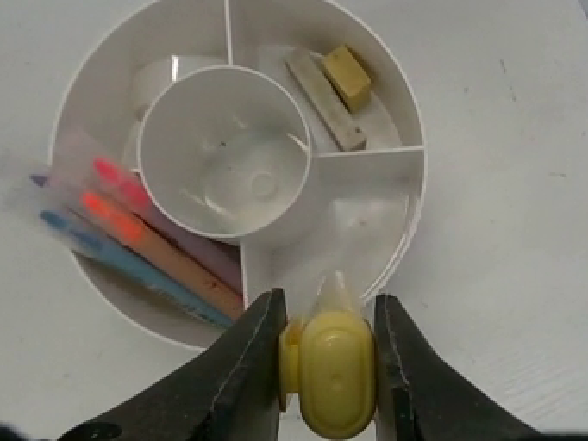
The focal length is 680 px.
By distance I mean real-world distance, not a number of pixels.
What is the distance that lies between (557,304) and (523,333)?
0.024m

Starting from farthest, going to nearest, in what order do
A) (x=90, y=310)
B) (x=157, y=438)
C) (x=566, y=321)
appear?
(x=90, y=310)
(x=566, y=321)
(x=157, y=438)

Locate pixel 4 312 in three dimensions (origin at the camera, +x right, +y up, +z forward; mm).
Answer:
(-152, -49, 369)

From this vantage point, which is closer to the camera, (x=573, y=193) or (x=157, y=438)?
(x=157, y=438)

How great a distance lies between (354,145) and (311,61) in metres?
0.044

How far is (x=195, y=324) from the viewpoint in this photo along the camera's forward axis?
11.24 inches

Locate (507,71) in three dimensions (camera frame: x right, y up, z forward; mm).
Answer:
(114, 79, 352)

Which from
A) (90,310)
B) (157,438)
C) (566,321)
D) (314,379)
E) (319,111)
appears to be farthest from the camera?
(90,310)

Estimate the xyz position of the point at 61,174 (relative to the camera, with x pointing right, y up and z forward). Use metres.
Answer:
(-0.091, 0.018, 0.275)

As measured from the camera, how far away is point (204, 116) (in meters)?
0.287

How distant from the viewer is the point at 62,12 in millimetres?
380

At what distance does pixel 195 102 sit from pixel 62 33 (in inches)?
5.95

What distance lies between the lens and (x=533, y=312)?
1.114ft

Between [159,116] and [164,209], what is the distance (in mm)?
36

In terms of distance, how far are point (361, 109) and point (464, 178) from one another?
72 mm

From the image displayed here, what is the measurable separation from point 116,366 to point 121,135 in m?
0.127

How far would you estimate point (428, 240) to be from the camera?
348 millimetres

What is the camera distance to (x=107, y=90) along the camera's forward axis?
0.292 meters

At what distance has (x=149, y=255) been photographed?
0.269m

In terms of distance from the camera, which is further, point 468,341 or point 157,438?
point 468,341

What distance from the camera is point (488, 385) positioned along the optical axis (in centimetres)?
33.9

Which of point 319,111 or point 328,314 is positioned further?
point 319,111

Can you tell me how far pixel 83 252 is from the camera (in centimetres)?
26.3
